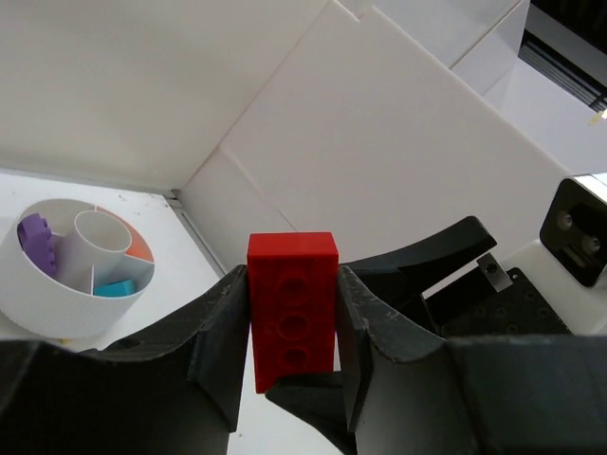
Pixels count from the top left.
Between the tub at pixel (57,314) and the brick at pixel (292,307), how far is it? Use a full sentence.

A string stretched from the brick at pixel (292,307) to the tub at pixel (57,314) would measure 34.0 cm.

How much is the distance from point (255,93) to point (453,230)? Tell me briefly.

The distance of point (255,93) from point (453,230) is about 67.4 cm.

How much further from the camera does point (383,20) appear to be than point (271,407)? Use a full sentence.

Compared with point (271,407), point (383,20) is farther from the lens by 9.9 cm.

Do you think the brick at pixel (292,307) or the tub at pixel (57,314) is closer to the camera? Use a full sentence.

Looking at the brick at pixel (292,307) and the tub at pixel (57,314), the camera sits closer to the brick.

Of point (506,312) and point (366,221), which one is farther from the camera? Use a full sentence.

As for point (366,221) and point (506,312), the farther away is point (366,221).

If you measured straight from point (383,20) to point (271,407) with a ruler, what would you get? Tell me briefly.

Between point (383,20) and point (271,407), the distance is 68.4 cm.

